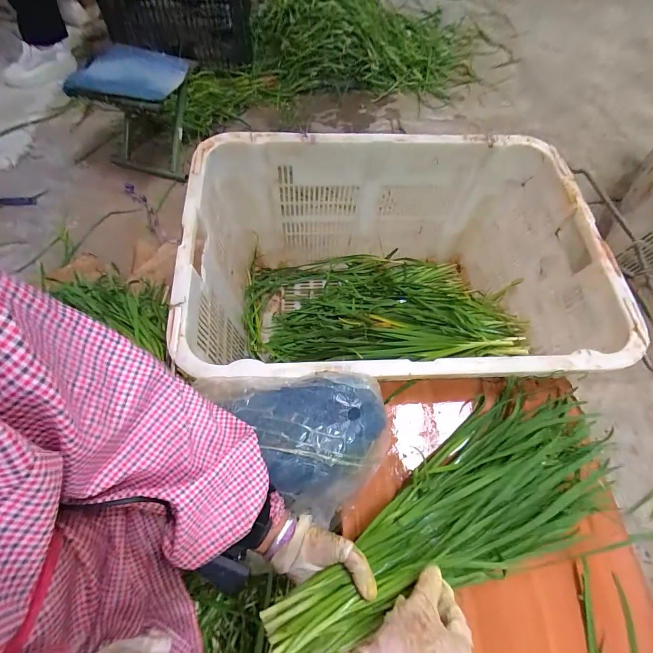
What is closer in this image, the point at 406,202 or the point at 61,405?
the point at 61,405

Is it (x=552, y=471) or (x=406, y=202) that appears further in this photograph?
(x=406, y=202)

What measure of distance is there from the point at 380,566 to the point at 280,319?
0.585 meters

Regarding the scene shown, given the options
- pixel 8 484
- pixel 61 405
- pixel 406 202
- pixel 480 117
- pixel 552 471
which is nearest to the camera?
pixel 8 484

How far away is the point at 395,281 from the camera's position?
862 millimetres

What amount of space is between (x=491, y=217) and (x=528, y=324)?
10.27 inches

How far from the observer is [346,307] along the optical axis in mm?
803

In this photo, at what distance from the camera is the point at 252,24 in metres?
1.226

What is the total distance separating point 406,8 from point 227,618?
192.5 cm

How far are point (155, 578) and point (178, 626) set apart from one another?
11.4cm

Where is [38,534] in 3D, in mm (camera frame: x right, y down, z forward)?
(-185, 133, 214)

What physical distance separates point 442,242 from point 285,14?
77.2 centimetres

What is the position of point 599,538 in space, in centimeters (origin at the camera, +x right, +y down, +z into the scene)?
(35.9, 27.8, 44.5)

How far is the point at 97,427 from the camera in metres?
0.258

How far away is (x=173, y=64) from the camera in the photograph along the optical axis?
0.909 m

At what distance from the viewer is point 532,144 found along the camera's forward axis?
0.631 meters

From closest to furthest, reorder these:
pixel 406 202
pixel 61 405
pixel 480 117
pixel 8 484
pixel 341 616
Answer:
pixel 8 484, pixel 61 405, pixel 341 616, pixel 406 202, pixel 480 117

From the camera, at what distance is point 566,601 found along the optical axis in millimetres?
417

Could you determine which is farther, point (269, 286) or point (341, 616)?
point (269, 286)

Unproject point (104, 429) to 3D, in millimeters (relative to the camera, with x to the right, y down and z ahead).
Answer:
(-173, 80, 263)

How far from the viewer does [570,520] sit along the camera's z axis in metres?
0.439

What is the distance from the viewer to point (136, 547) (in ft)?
1.152

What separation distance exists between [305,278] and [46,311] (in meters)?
0.677
